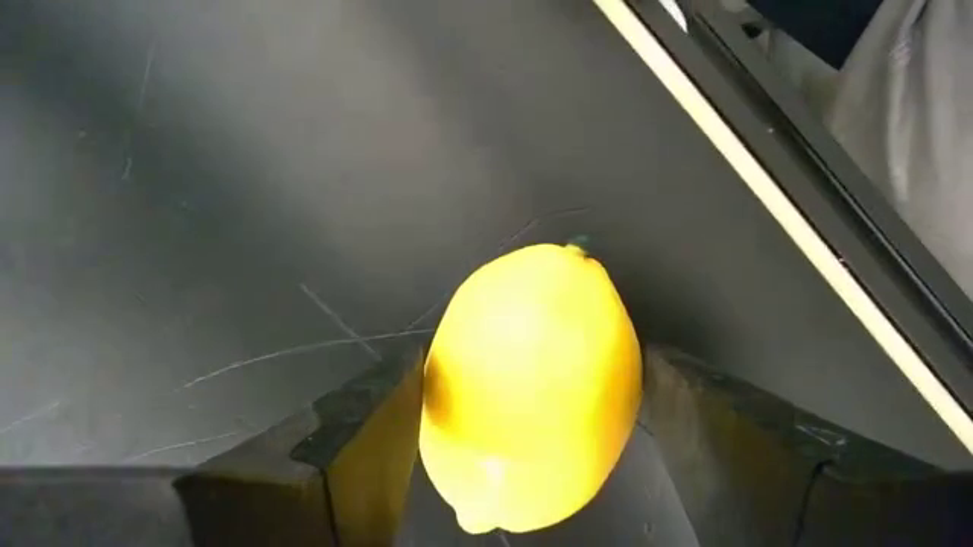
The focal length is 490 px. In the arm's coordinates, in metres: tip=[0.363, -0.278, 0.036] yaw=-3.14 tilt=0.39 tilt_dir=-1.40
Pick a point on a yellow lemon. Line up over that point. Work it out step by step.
Yellow lemon: pixel (532, 380)
Spot straight below the gripper: (536, 364)
Offset right in the picture ≈ -0.001 m
Offset up in the picture ≈ -0.002 m
Picture right, in the arm's axes = (cos(yaw), sin(yaw)) = (cos(-3.14), sin(-3.14)) = (-1.000, -0.002)
Picture up, in the arm's axes = (-sin(yaw), cos(yaw)) = (0.002, -1.000)
Move = offset right * picture right + offset up * picture up = -0.001 * (-1.000, -0.002) + (-0.002) * (0.002, -1.000) = (0.001, 0.002) m
New position = tip + move = (0.363, -0.278) + (0.001, 0.002) = (0.364, -0.276) m
Distance to move = sqrt(0.001^2 + 0.002^2) = 0.002 m
Lined up before the move (within 0.02 m)? 0.002 < 0.02, so yes
